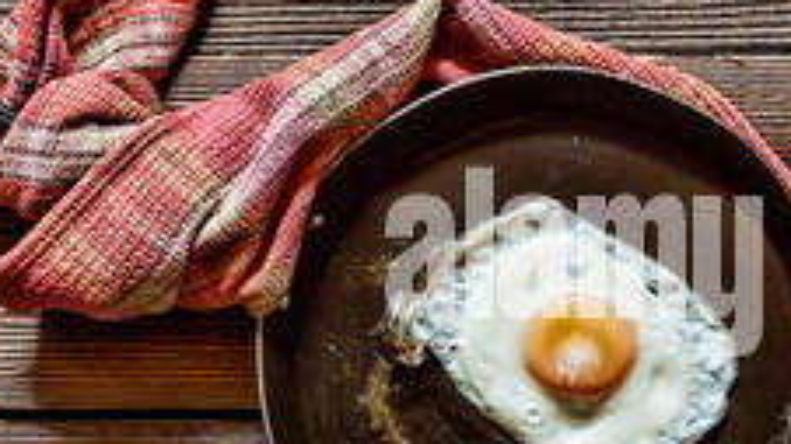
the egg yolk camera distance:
546 mm.
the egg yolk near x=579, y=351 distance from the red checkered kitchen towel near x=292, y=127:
135 mm.
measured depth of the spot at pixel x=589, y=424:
561 mm.
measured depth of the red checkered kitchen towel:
546 mm.
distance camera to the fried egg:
547 mm.
